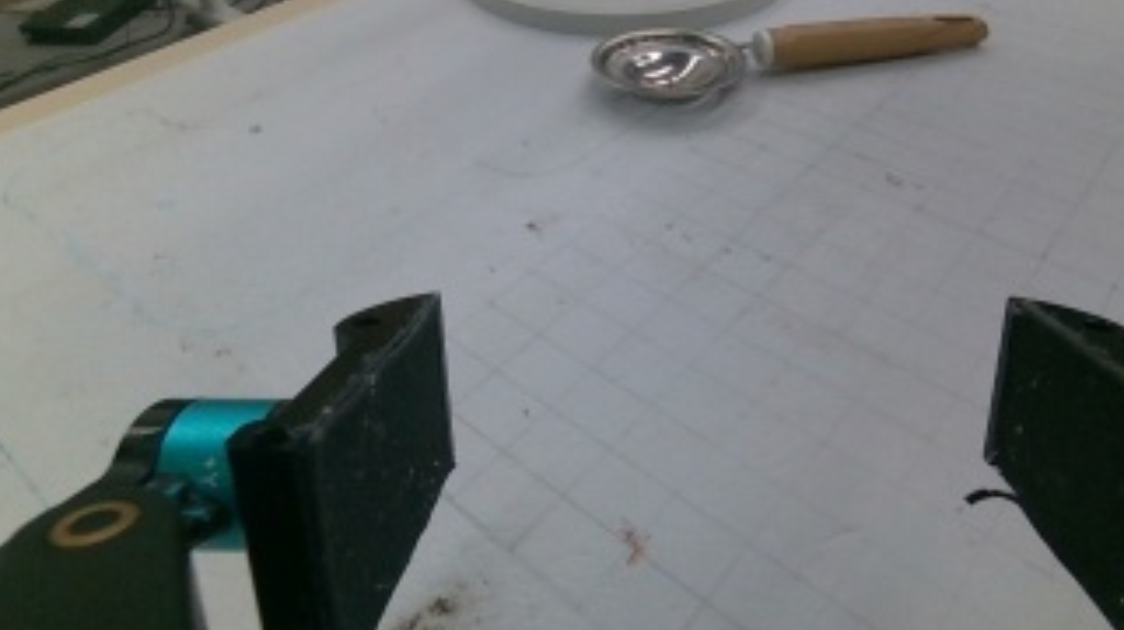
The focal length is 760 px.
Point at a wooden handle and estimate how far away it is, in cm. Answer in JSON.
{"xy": [870, 40], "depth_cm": 36.3}
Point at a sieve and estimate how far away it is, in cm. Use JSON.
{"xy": [667, 64], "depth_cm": 35.6}
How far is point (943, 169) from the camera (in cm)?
31.2
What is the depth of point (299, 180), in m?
0.314
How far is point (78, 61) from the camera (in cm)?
163.4
